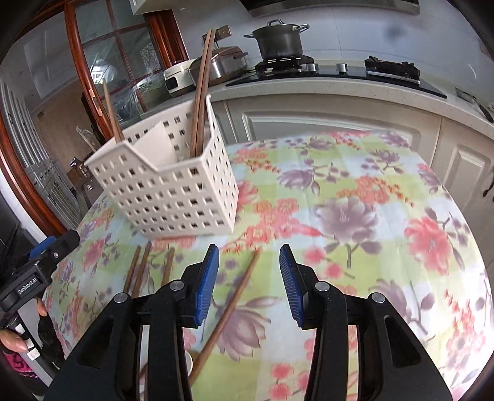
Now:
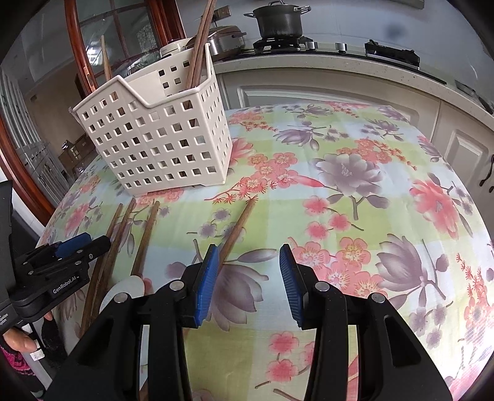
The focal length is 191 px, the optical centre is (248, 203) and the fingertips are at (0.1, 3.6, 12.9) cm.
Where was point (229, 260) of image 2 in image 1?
[238, 305]
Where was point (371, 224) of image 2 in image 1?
[362, 271]
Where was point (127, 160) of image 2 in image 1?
[141, 211]
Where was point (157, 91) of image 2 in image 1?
[163, 141]
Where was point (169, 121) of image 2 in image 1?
[178, 184]
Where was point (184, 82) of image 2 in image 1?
[188, 135]
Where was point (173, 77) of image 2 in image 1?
[178, 129]
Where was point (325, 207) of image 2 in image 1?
[322, 257]
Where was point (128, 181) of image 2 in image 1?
[144, 227]
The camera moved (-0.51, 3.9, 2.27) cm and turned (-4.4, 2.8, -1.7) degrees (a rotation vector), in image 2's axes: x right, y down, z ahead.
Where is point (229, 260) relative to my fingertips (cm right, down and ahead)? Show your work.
Match in image 1: (238, 305)
Lens distortion: too large to triangulate
Estimated depth: about 14.5 cm
Right of the camera = (x - centre x) * depth / focal length = (229 - 248) * 14.5 / 191 = -1.4 cm
Down from the camera = (y - centre y) * depth / focal length = (260 - 203) * 14.5 / 191 = 4.3 cm
Offset = (right, down, depth) - fingertips = (-1.4, 4.3, 14.5) - (0.1, 3.6, 12.9) = (-1.5, 0.7, 1.6) cm
Between the fingers? maybe
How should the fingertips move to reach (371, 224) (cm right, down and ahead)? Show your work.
Match in image 1: (362, 271)
Lens distortion: too large to triangulate
Estimated depth: about 14.0 cm
Right of the camera: about 10.7 cm
Down from the camera: about 1.8 cm
Offset = (right, down, depth) - fingertips = (10.7, 1.8, 14.0) - (0.1, 3.6, 12.9) = (10.6, -1.8, 1.1) cm
Between the fingers? no
